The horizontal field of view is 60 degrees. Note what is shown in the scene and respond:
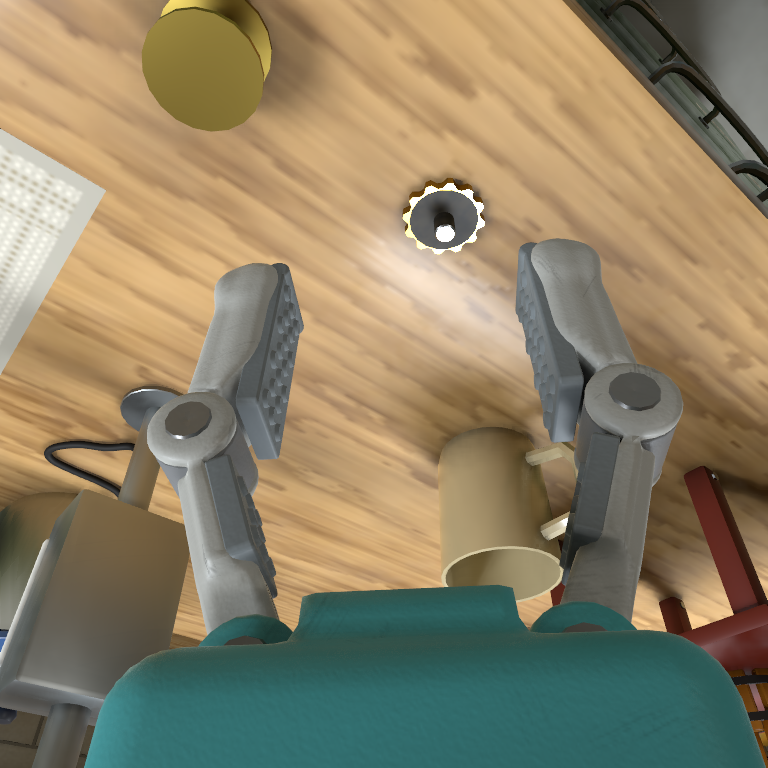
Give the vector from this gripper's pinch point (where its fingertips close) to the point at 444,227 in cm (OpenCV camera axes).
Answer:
(3.0, -7.6, 25.8)

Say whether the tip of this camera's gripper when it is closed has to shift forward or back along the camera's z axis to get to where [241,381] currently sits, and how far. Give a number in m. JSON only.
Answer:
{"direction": "back", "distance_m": 0.018}

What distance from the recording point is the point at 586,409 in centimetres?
9.3

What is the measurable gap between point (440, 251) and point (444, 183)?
1.74 inches

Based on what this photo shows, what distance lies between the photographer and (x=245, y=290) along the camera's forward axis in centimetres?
11.5

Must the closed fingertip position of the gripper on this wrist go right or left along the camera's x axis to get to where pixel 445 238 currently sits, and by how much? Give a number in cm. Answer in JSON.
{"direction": "right", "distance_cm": 3.1}

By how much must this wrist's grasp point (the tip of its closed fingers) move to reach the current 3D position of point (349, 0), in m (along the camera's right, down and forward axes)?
(-0.020, -0.166, 0.191)

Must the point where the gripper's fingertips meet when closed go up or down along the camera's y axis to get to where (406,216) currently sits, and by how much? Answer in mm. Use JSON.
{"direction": "up", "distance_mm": 85}

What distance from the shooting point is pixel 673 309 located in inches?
17.62

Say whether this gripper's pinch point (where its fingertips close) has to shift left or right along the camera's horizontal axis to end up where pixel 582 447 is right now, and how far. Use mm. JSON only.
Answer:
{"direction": "right", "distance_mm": 25}

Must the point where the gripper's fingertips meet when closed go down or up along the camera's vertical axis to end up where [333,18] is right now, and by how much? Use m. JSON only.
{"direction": "up", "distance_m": 0.160}

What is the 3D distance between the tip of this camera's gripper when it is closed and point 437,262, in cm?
30.8

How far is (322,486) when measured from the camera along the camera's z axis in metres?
0.60

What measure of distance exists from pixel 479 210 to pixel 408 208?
0.134ft

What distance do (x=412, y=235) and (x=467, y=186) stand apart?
0.04m

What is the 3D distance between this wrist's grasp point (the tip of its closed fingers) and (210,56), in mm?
235

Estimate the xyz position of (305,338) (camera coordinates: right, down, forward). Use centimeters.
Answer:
(-5.5, -3.2, 46.8)

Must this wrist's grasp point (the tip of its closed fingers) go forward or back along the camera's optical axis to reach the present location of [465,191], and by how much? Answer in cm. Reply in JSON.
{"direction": "forward", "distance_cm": 25.7}

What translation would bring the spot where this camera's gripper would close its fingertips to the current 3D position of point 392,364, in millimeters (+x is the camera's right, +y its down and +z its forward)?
(2, -2, 367)

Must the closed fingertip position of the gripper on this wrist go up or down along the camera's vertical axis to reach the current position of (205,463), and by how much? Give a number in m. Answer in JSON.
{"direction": "down", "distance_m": 0.023}
